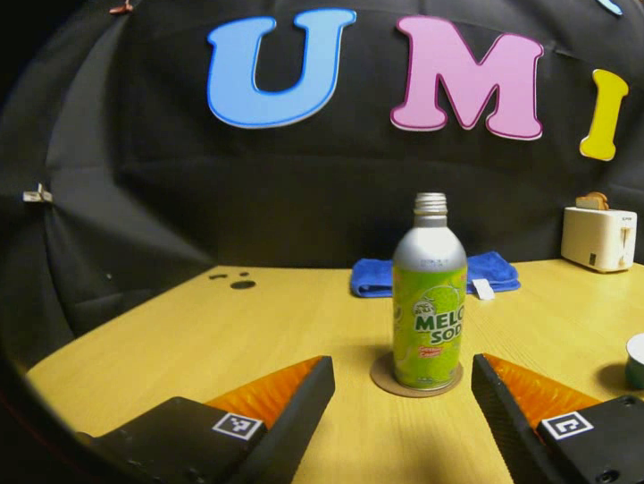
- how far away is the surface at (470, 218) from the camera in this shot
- Roughly 55.7 cm.
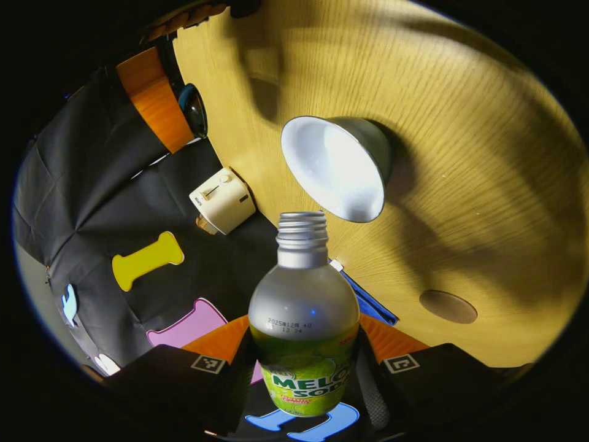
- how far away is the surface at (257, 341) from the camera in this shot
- Roughly 8.4 cm.
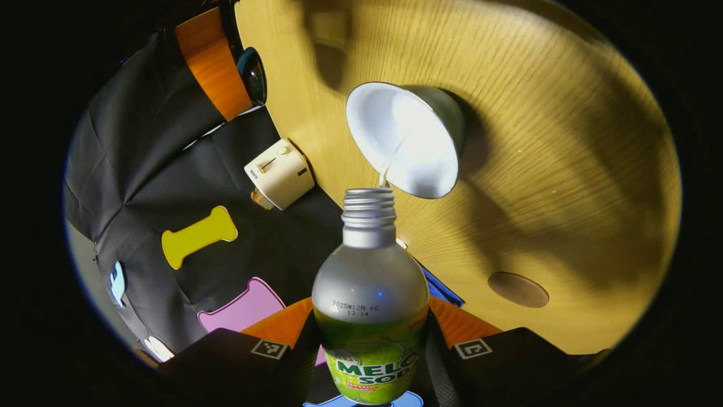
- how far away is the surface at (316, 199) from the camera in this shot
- Roughly 67.3 cm.
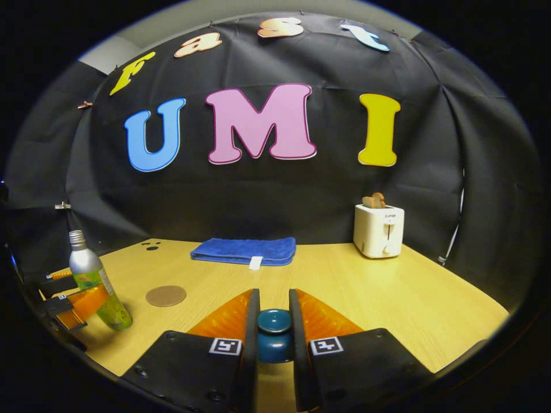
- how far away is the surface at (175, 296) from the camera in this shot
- Roughly 31.8 cm.
